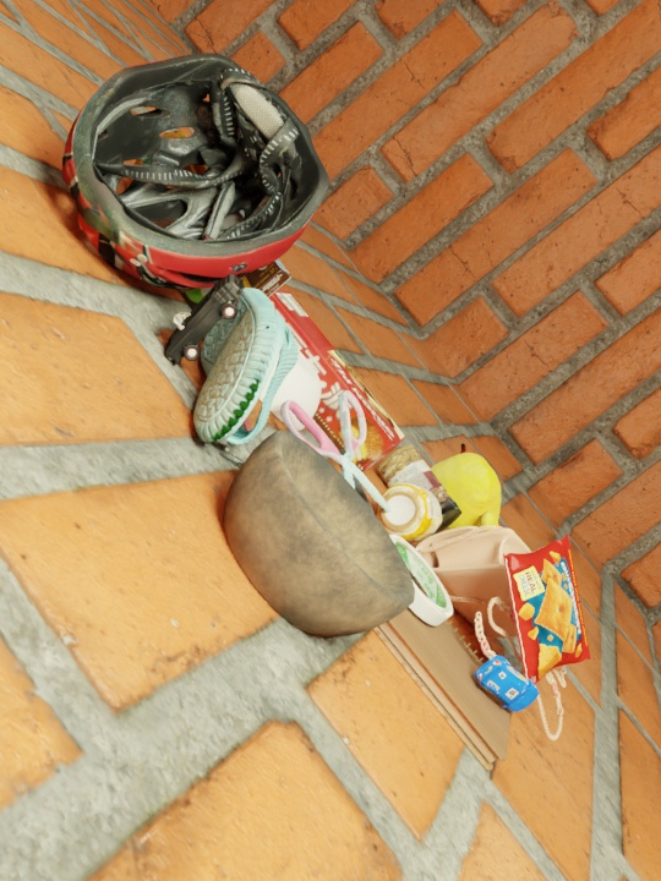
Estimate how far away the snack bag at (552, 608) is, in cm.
110.9
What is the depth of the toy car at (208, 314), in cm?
98.1
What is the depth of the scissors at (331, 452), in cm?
117.2
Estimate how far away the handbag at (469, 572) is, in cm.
115.6
